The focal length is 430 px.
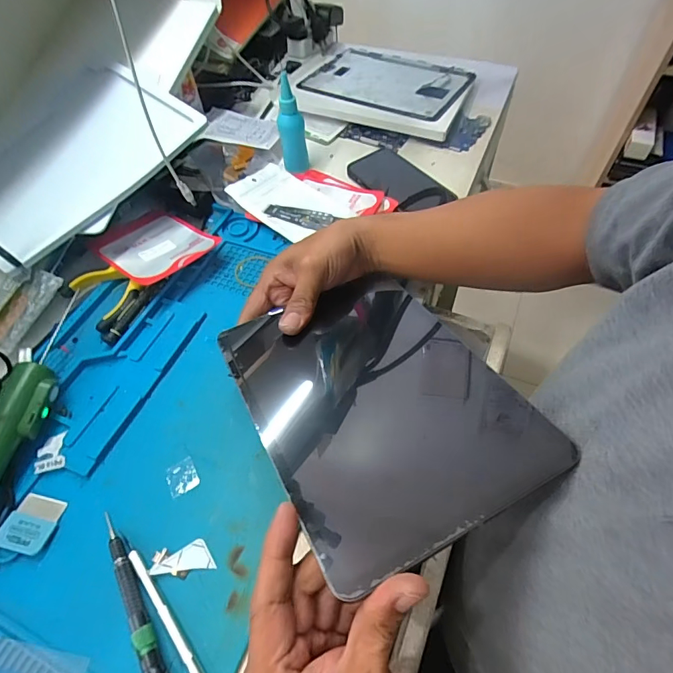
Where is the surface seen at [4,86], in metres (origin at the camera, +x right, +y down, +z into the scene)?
(-0.438, -0.329, 0.564)

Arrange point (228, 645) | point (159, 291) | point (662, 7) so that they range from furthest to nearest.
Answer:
point (662, 7), point (159, 291), point (228, 645)

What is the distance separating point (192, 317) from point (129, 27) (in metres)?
0.469

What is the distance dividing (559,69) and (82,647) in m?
1.578

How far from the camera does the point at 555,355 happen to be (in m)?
1.276

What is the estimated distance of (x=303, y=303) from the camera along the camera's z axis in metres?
0.379

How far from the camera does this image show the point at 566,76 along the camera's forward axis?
4.059 feet

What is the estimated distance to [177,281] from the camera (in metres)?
0.490

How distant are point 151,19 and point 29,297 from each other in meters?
0.453

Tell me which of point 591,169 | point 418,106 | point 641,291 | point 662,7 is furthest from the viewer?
point 591,169

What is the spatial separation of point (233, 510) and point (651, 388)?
0.302 meters

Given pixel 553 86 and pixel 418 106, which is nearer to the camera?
pixel 418 106

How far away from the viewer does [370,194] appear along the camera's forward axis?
1.782 feet

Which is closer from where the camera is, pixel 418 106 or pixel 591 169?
pixel 418 106

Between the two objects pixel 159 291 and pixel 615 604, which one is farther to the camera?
pixel 159 291

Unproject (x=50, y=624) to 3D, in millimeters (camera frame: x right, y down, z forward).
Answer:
(-207, 209, 308)

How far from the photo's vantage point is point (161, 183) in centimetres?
55.6

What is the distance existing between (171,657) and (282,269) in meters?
0.310

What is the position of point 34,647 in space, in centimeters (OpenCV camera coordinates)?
(-21.3, 21.9, 30.1)

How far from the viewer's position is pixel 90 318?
47.2cm

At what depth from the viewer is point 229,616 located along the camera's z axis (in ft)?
1.006

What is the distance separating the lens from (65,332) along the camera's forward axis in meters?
0.458

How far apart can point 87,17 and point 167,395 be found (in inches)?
18.25
